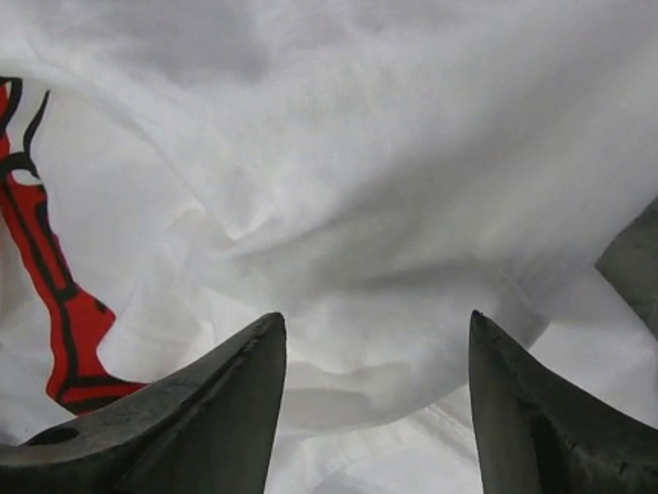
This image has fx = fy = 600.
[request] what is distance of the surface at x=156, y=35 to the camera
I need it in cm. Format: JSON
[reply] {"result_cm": 15}
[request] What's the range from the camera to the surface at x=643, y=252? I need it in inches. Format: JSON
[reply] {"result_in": 6}
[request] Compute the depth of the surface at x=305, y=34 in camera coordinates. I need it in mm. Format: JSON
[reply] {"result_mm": 127}
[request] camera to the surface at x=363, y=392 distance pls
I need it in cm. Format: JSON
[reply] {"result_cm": 17}
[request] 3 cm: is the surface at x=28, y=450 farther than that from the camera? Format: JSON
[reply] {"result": true}
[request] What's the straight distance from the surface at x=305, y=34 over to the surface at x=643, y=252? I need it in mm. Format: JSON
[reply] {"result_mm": 103}
